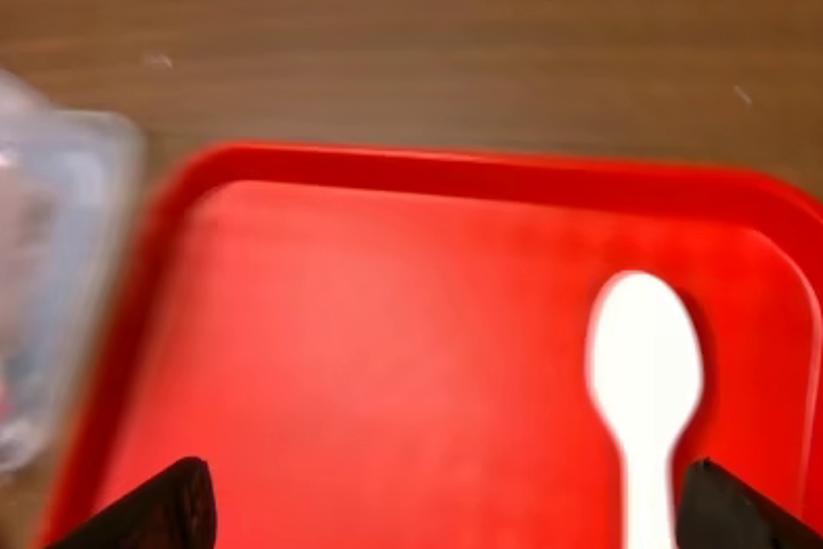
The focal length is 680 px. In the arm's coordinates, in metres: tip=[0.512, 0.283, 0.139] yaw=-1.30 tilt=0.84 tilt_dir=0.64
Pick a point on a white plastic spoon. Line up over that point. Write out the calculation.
White plastic spoon: at (646, 367)
Going straight down, the gripper lands at: (608, 486)
Gap right in the image ≈ 0.015 m
Gap up in the image ≈ 0.036 m
Image right, in the arm's axes = (cos(yaw), sin(yaw)) = (cos(-1.30), sin(-1.30)) = (0.267, -0.964)
Image up, in the arm's axes = (-sin(yaw), cos(yaw)) = (0.964, 0.267)
Move = gap right × image right + gap up × image up = 0.015 × (0.267, -0.964) + 0.036 × (0.964, 0.267) = (0.039, -0.005) m
New position = tip + move = (0.512, 0.283) + (0.039, -0.005) = (0.551, 0.278) m
Length of the move = √(0.039² + (-0.005)²) = 0.039 m
Lined up to begin with (within 0.02 m)? 0.039 ≥ 0.02, so no
